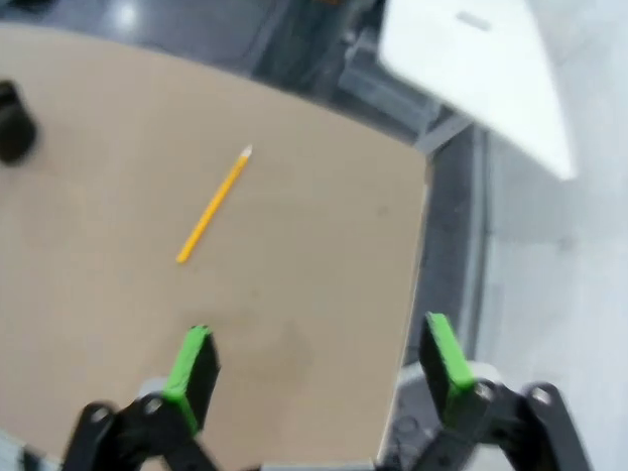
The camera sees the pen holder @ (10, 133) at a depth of 319 mm.
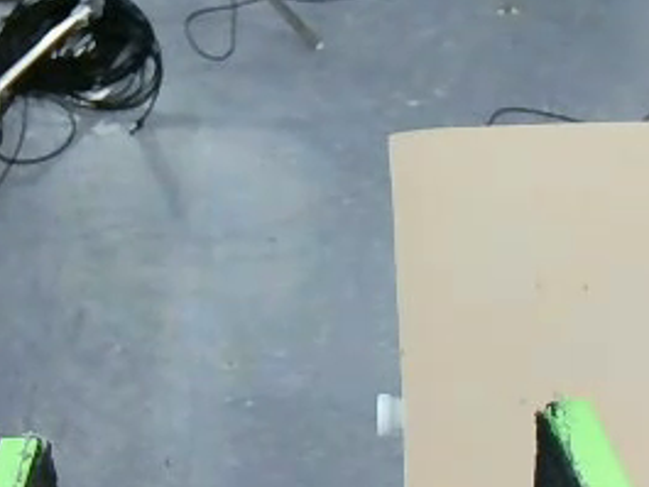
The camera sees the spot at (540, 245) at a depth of 614 mm.
